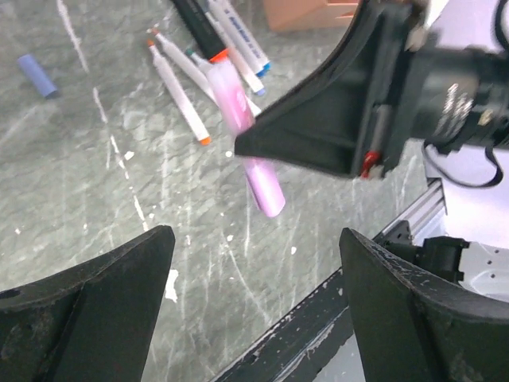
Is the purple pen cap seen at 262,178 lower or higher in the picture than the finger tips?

In the picture, the purple pen cap seen at 262,178 appears higher than the finger tips.

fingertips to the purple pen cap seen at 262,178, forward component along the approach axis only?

Around 8 cm to go.

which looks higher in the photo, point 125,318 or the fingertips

In the photo, the fingertips appear higher than point 125,318.

